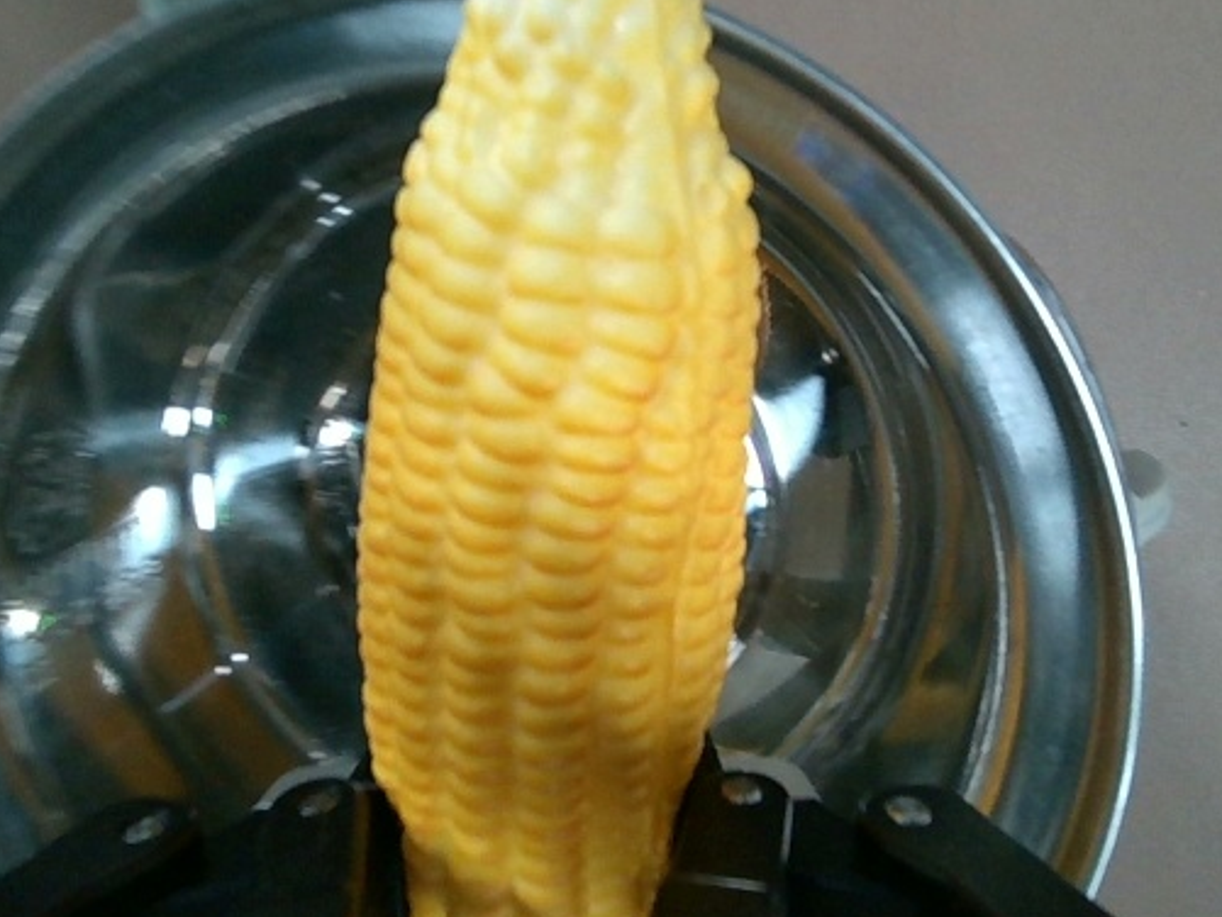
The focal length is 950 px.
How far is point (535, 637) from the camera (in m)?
0.106
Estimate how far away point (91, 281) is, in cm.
18.9
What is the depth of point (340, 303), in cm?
24.6
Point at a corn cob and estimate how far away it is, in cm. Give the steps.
Location: (562, 388)
Edges: (377, 357), (752, 383)
Apparent span = √((752 − 377)² + (383 − 357)²) = 376 px
Actual span ≈ 4.2 cm
Distance from the camera = focal length × actual span / apparent span = 950 × 4.2 / 376 = 10.6 cm
